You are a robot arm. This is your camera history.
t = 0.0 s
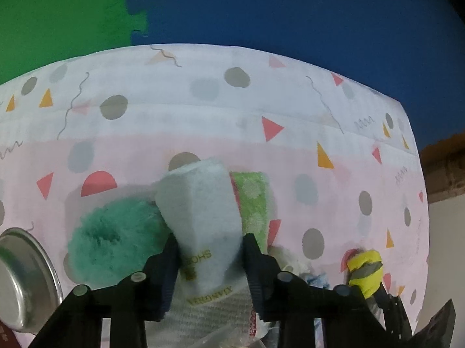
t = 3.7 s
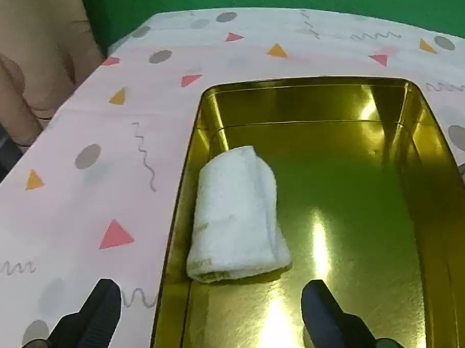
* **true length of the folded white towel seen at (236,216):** 81 millimeters.
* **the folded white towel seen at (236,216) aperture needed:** 54 millimeters.
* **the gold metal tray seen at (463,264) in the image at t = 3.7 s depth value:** 137 millimeters.
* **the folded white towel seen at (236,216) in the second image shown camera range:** 189 millimeters.
